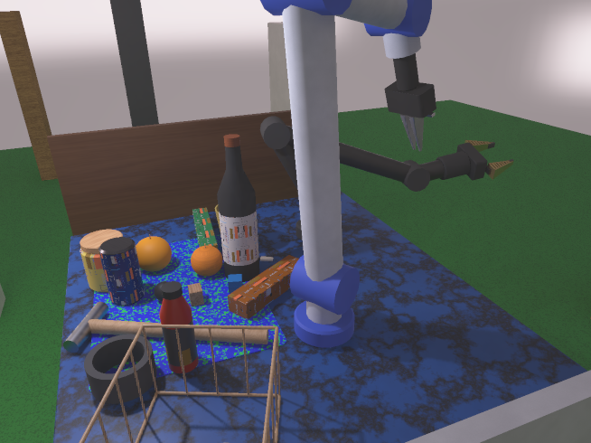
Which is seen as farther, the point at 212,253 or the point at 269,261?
the point at 269,261

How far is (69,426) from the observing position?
2.025 feet

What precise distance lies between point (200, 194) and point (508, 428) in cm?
115.9

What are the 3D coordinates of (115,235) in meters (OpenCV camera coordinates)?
(-0.368, 0.029, 0.907)

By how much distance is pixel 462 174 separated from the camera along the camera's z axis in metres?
1.107

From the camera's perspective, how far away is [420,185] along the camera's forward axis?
1.086 m

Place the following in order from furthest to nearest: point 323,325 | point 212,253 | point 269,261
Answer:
point 269,261
point 212,253
point 323,325

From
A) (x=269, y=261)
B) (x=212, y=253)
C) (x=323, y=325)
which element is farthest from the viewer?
(x=269, y=261)

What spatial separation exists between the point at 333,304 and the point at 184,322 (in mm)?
232

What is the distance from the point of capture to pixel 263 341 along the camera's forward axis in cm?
75.1

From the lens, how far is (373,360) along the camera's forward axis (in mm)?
731

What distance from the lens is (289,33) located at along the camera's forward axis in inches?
21.28

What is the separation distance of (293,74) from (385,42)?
32.1cm

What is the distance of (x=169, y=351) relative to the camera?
688 millimetres

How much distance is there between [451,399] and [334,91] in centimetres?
46.9

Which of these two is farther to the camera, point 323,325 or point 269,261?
point 269,261

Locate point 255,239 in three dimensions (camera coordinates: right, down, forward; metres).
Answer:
(-0.083, 0.037, 0.919)

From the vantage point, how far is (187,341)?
2.244 ft

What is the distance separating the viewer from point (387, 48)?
0.809 m

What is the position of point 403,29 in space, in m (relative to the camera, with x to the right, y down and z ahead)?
(0.180, -0.320, 0.760)

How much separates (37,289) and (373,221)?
6.243 feet

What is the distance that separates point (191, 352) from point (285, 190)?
2.790 ft
